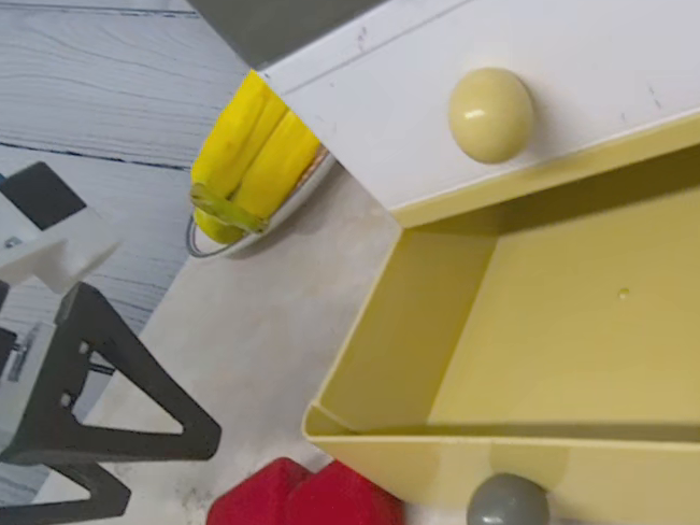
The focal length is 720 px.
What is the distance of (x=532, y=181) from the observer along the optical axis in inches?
11.19

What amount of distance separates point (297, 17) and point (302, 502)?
190 mm

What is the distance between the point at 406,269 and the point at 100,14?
57.8cm

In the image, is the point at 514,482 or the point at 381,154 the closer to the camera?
the point at 514,482

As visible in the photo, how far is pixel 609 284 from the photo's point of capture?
0.997ft

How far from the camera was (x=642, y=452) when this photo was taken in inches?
7.16

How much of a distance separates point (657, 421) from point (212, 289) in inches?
18.43

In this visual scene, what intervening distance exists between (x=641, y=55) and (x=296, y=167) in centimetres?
42.5

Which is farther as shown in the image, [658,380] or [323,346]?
[323,346]

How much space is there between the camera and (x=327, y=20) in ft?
0.935

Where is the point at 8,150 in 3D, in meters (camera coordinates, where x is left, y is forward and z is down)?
(0.273, 0.779, -0.081)

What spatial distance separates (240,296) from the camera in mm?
610

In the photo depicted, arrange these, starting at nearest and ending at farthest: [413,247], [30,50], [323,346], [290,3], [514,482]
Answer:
1. [514,482]
2. [290,3]
3. [413,247]
4. [323,346]
5. [30,50]

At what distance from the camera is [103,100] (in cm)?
82.0

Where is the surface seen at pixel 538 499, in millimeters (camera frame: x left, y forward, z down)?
(-60, 229, 73)

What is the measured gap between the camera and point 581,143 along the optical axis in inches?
10.18

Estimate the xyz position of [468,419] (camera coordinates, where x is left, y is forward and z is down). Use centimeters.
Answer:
(-5.1, 32.0, 6.5)

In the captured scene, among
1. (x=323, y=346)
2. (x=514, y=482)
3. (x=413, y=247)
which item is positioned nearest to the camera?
(x=514, y=482)

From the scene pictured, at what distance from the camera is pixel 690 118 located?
0.226 m

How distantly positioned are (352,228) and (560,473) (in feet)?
1.110

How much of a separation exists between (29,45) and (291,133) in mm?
286

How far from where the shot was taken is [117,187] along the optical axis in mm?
808
